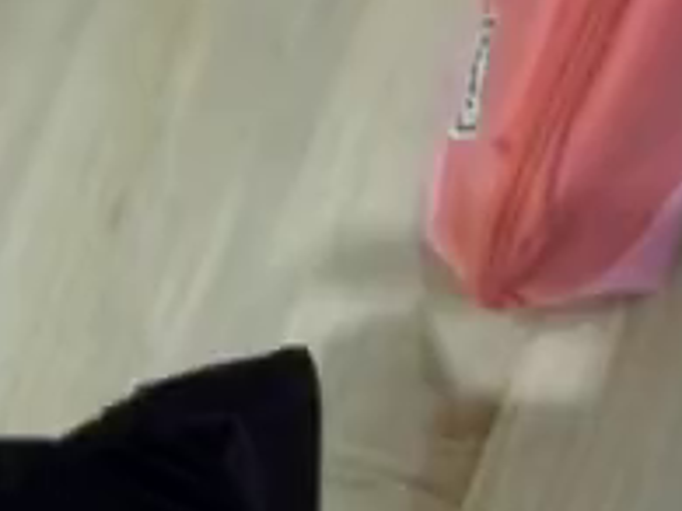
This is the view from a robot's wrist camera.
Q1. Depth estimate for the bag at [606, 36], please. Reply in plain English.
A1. From the viewpoint of this photo, the bag at [606, 36] is 0.326 m away.

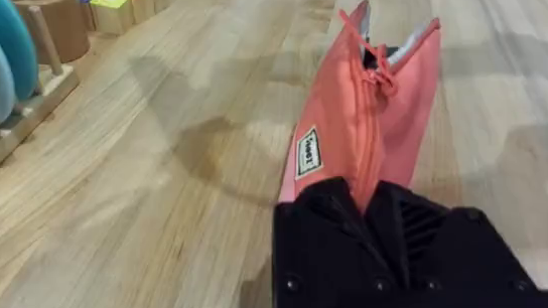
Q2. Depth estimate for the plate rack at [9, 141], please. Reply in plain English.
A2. From the viewpoint of this photo, the plate rack at [9, 141] is 0.258 m away.

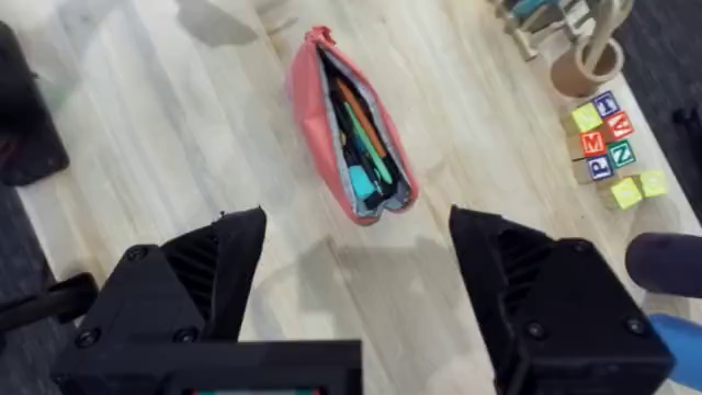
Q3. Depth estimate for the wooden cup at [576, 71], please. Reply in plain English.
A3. From the viewpoint of this photo, the wooden cup at [576, 71] is 0.478 m away.

